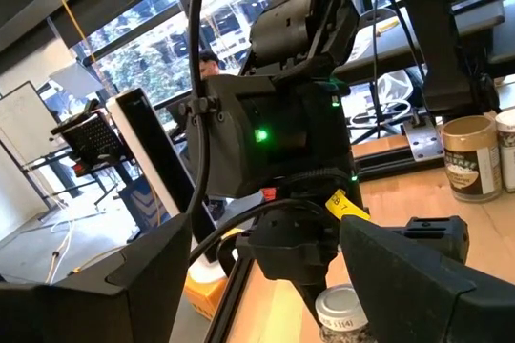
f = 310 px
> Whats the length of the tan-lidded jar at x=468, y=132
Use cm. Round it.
12 centimeters
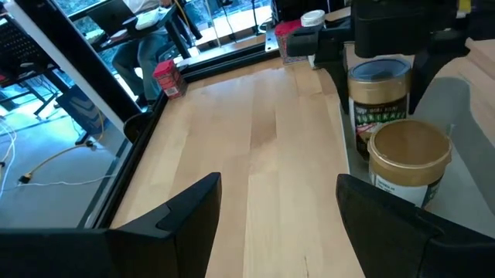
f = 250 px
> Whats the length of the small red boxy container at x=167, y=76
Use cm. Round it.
9 centimeters
